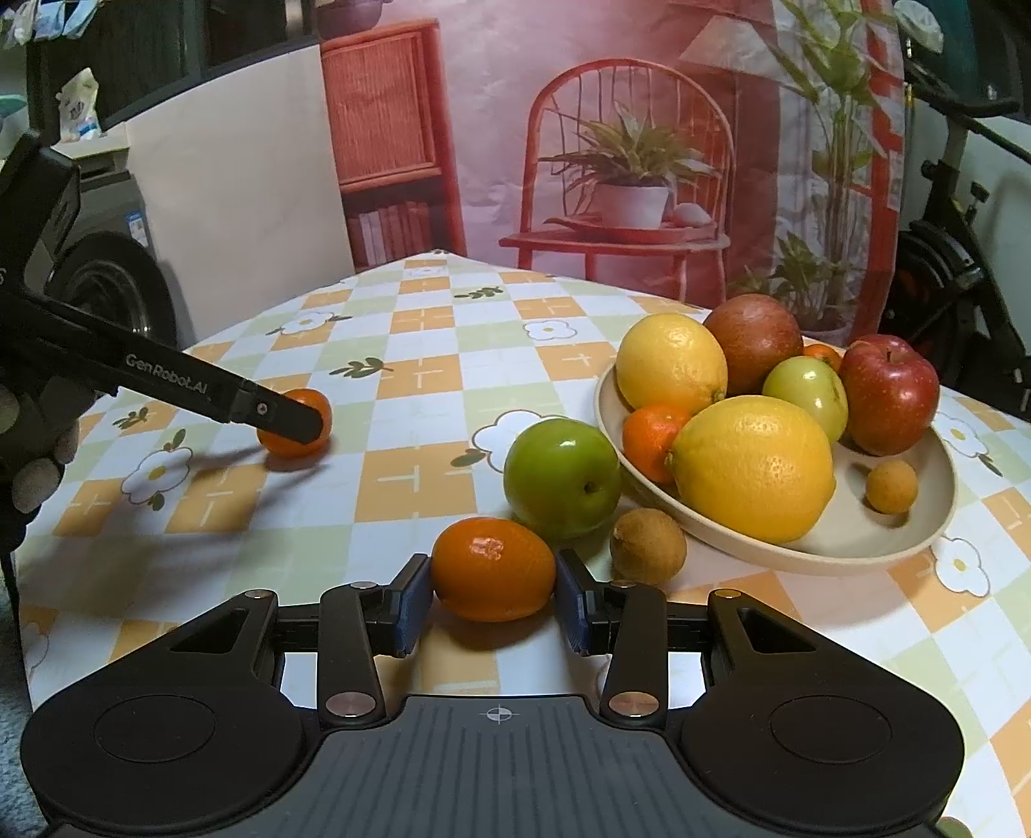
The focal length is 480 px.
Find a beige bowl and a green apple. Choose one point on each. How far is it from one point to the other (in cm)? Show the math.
Beige bowl: pixel (850, 539), depth: about 16.2 cm
Green apple: pixel (564, 484), depth: about 16.7 cm
Offset in the image plane: about 13.0 cm
Depth offset = 16.7 - 16.2 = 0.5 cm
Total distance = sqrt(offset in the image plane^2 + depth offset^2) = sqrt(13.0^2 + 0.5^2) = 13.0 cm
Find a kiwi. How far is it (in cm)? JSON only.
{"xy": [649, 545], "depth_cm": 14.9}
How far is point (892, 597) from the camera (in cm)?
13.8
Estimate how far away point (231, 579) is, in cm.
18.1
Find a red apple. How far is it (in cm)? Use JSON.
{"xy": [893, 391], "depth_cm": 16.9}
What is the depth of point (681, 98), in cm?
65.0
